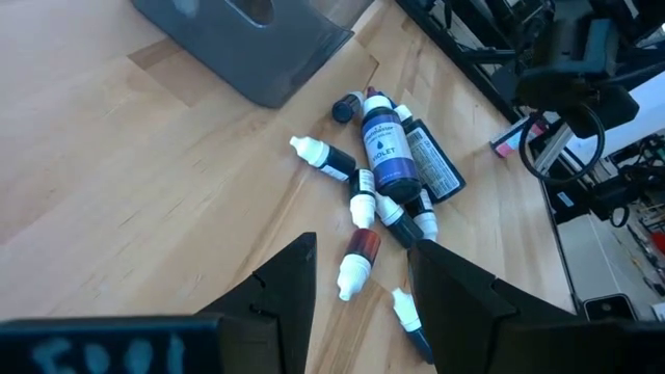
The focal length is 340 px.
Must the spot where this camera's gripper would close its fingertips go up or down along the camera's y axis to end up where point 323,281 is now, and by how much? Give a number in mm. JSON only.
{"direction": "down", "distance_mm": 32}

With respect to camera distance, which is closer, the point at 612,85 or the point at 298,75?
the point at 298,75

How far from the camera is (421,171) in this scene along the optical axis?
0.959 ft

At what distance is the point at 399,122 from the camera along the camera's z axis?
28.1 centimetres

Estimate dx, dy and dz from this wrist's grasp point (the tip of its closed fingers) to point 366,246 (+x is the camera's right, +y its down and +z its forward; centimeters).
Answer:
(0.8, 1.4, 9.1)

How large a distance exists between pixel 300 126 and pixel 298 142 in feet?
0.09

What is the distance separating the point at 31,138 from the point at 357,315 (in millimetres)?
173

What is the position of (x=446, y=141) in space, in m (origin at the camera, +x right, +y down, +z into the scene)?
(0.133, -0.058, 0.404)

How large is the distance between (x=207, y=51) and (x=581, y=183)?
775mm

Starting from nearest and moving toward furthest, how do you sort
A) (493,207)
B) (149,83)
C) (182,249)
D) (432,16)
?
(182,249) → (149,83) → (493,207) → (432,16)

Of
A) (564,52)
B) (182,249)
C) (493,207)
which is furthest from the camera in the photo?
(493,207)

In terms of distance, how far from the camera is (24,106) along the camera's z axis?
13.7 cm

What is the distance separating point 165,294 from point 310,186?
0.11m

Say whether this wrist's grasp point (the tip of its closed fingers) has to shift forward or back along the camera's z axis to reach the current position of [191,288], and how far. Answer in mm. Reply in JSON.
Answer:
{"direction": "forward", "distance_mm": 33}

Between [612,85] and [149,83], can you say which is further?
[612,85]

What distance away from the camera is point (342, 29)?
0.573 feet

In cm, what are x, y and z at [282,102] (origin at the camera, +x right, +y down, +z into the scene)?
(-3.5, -5.8, 22.3)

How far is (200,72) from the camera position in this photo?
0.682 feet

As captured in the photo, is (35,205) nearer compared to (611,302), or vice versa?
(35,205)

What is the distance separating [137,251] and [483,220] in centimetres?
32.7

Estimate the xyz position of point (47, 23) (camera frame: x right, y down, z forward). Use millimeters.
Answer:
(-139, -81, 161)

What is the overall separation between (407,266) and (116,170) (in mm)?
186

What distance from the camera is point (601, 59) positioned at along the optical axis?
0.28m

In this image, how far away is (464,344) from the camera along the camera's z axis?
71 millimetres

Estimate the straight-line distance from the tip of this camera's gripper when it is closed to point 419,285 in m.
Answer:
0.02

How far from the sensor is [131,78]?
0.574ft

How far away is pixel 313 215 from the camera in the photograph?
8.20 inches
